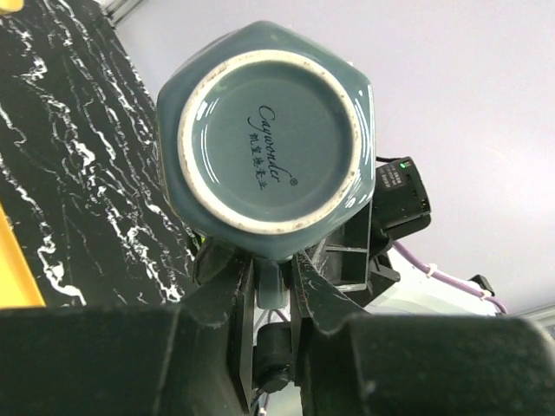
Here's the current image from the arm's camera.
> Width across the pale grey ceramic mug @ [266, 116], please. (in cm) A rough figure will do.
~7 cm
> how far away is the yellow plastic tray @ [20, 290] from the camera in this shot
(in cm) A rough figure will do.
~34 cm
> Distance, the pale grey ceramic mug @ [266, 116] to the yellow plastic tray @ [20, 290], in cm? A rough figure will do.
~37 cm
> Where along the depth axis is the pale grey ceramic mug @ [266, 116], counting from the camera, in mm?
~106 mm
